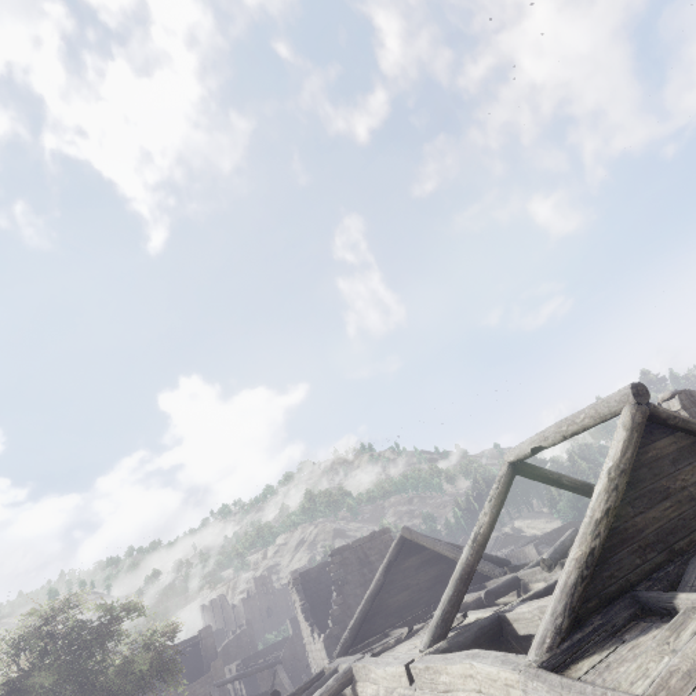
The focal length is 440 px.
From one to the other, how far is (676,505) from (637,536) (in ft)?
3.94

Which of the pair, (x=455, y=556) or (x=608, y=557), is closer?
(x=608, y=557)

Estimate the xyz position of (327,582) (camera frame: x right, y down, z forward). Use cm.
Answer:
(-122, 1626, 3143)

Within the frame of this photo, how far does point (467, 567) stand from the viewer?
34.3 feet

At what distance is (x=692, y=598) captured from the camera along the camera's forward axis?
18.0 feet

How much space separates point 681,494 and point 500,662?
14.5 feet

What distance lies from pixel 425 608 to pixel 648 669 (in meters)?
15.5

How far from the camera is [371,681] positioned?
38.0ft

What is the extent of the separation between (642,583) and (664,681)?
2.37 meters

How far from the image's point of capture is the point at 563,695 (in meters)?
4.82

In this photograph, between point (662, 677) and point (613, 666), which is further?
point (613, 666)

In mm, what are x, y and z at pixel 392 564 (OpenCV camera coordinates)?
(2000, 9209, 19013)

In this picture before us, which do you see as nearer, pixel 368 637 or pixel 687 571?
pixel 687 571

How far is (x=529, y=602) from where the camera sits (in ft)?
30.6

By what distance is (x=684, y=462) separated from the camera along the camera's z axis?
25.8 feet

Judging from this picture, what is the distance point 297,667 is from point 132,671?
59.8 m

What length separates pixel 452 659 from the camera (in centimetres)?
748

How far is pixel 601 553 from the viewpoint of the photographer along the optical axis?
259 inches

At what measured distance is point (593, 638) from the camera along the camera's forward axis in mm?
5746

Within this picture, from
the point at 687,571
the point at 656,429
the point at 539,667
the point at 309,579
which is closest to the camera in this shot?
the point at 539,667

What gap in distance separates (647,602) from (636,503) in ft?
5.34

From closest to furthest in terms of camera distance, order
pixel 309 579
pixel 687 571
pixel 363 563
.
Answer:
pixel 687 571 < pixel 363 563 < pixel 309 579

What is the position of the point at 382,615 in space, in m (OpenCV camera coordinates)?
(1.50, 10.74, 18.04)
